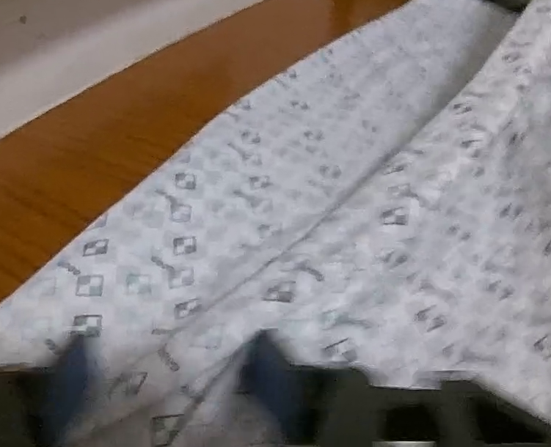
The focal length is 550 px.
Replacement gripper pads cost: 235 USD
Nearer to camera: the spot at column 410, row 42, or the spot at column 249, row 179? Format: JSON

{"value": "spot at column 249, row 179"}

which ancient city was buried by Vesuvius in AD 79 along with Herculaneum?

Pompeii

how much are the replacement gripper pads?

They cost 235 USD.

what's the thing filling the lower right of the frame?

Patterned light fabric

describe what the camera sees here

A pale cloth with a small repeating print lies creased on a brown wooden surface, with blurry dark gripper parts along the bottom edge.

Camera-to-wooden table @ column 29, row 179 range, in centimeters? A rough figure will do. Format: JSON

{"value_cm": 24}

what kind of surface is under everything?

It's a brown surface that looks like wood.

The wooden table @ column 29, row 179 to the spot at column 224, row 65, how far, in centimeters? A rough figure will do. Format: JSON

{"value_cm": 17}

